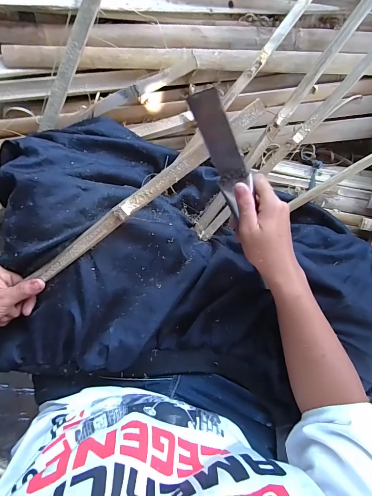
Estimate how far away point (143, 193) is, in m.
0.342
